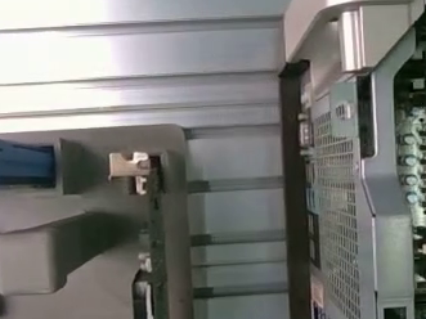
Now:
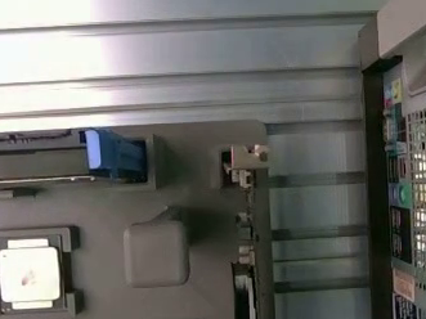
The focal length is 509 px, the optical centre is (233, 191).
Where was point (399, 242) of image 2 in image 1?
[313, 248]
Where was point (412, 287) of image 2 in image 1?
[321, 294]
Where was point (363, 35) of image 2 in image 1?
[279, 39]
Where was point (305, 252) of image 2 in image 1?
[226, 258]
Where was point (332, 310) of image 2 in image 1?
[253, 316]
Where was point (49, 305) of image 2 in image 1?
out of view
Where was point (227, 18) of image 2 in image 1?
[145, 22]
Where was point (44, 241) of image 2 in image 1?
out of view
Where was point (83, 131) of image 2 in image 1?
out of view
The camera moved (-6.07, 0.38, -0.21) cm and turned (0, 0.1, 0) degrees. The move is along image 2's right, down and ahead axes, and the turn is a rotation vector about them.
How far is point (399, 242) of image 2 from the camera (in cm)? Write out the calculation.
Same point in image 1: (313, 248)
Lens distortion: small
Corrected for the turn = (313, 248) rotated by (0, -0.1, 0) degrees = (312, 248)
Disparity in x = 312 − 399 = -87 px
Pixels from centre = 312 − 233 = 79 px
Depth = (focal length × move right − pixels from centre × move ahead) ÷ disparity = (509 × (-6.07) − 79 × (-0.21)) ÷ (-87) = (-3089.63 − (-16.59)) ÷ (-87) = -3073.04 ÷ (-87) = 35.3 cm
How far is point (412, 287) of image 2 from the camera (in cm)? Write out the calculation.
Same point in image 1: (321, 294)
Lens distortion: small
Corrected for the turn = (321, 294) rotated by (0, -0.1, 0) degrees = (320, 294)
Disparity in x = 320 − 412 = -92 px
Pixels from centre = 320 − 233 = 87 px
Depth = (focal length × move right − pixels from centre × move ahead) ÷ disparity = (509 × (-6.07) − 87 × (-0.21)) ÷ (-92) = (-3089.63 − (-18.27)) ÷ (-92) = -3071.36 ÷ (-92) = 33.4 cm
